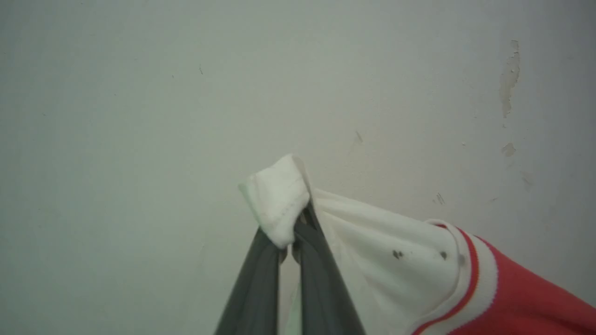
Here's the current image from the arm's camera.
**Question:** Point 130,313 is how far from the camera (mm)?
**Answer:** 310 mm or so.

**Question:** What's the distance to point 359,175 from the camera position (mm)?
**Answer:** Point 359,175 sits about 276 mm away.

**Question:** How far away from the viewer does point 201,273 sit (mm)?
**Answer:** Depth: 298 mm.

**Question:** I'd like to know the distance between point 113,176 and point 401,124. I need it in mm.
**Answer:** I get 378 mm.

**Question:** Point 89,106 — depth (mm)?
**Answer:** Depth: 296 mm.

**Question:** Along the viewing direction, how far away is point 200,316 (mm)?
**Answer:** Maybe 302 mm.

**Question:** please estimate depth for point 113,176
I need it in mm.
**Answer:** 300 mm, roughly.

